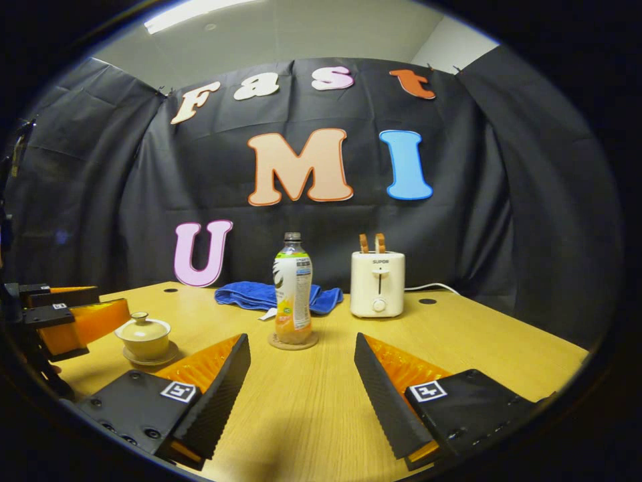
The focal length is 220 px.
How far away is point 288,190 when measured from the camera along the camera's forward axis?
79.5cm

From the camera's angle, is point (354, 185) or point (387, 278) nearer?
point (387, 278)

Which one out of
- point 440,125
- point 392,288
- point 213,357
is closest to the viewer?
point 213,357

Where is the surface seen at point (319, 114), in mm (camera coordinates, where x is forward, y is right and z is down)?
(784, 3, -633)

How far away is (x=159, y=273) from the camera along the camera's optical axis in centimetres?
80.8

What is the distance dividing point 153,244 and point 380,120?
4.135 feet

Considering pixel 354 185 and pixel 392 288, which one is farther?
pixel 354 185

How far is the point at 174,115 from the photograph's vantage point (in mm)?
889

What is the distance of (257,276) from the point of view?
0.85 meters

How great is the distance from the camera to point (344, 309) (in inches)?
22.61

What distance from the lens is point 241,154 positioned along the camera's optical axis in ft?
2.65

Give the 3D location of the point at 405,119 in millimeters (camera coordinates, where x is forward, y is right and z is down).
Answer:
(771, 397, -628)

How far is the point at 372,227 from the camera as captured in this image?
80.0 centimetres

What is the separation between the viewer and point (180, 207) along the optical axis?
875 mm

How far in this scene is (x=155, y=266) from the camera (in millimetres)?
805

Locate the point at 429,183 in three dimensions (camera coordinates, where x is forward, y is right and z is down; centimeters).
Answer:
(77.8, 45.3, -27.0)

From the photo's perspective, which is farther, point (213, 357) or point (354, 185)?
point (354, 185)

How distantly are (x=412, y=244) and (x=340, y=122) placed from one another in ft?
2.10

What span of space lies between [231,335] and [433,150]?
103.4 cm

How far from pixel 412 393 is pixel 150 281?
1.13 metres

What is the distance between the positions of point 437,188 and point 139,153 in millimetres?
1576

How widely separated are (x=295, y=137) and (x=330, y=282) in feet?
2.25

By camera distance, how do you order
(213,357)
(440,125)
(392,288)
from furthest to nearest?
(440,125)
(392,288)
(213,357)
